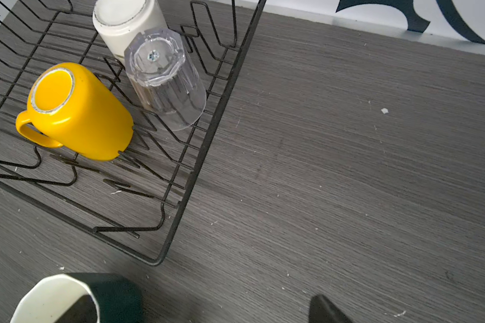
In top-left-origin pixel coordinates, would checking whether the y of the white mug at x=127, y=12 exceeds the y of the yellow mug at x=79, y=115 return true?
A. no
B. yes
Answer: A
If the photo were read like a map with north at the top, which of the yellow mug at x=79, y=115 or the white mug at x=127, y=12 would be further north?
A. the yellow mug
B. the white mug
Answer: B
